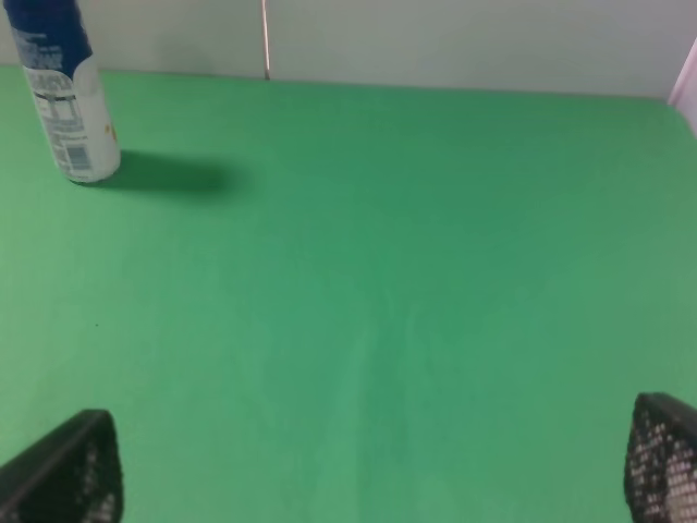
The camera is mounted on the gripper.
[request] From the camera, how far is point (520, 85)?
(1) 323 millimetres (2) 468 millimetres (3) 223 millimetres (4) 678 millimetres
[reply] 4
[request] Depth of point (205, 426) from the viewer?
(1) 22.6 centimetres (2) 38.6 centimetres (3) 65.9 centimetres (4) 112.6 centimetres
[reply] 2
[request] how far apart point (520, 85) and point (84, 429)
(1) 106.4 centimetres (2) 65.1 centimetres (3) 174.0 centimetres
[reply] 2
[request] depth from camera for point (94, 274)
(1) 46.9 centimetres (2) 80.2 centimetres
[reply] 1
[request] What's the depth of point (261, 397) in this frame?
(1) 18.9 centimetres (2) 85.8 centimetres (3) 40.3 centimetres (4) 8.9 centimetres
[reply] 3
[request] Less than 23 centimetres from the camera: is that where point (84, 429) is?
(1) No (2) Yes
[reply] 2
